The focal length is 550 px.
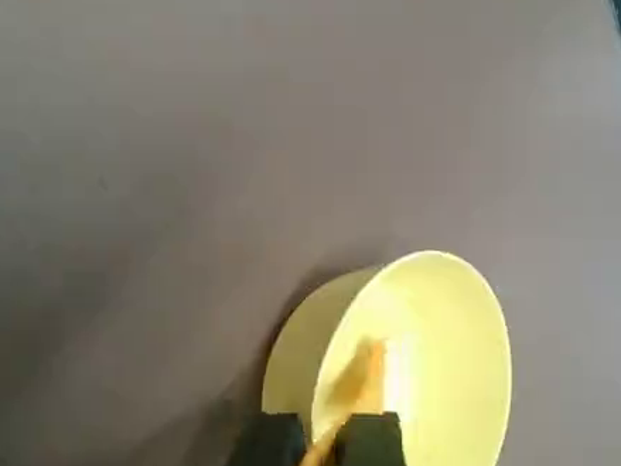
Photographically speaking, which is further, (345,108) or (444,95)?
(444,95)

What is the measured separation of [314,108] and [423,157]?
0.234ft

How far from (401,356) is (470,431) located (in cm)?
4.6

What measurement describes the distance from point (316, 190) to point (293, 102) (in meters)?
0.036

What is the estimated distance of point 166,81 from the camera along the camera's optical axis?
188mm

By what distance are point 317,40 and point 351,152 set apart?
4.7 cm

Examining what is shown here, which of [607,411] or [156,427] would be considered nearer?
[156,427]

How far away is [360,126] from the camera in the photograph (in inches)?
9.61

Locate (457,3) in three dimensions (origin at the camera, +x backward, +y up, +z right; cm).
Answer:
(-29.2, 12.2, 7.8)

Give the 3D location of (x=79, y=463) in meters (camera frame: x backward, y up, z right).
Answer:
(-0.166, -0.070, -0.069)

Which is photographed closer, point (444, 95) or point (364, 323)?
point (364, 323)

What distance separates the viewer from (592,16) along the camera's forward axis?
39.6 cm

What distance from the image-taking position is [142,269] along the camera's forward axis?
18.1cm

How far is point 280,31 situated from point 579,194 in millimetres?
268

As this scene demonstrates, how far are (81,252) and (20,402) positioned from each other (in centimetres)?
4.5

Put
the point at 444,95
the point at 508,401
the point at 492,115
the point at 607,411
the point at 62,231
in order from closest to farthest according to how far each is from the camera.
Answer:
the point at 62,231 < the point at 508,401 < the point at 444,95 < the point at 492,115 < the point at 607,411

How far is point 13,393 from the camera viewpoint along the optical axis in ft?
0.513

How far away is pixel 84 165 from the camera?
171mm

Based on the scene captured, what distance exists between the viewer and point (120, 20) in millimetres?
179

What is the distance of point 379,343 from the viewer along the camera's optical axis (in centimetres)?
24.0

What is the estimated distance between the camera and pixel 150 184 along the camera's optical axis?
0.602 ft

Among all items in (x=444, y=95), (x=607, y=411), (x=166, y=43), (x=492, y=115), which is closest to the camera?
(x=166, y=43)

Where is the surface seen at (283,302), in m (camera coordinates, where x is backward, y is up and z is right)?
(-0.216, -0.027, -0.010)
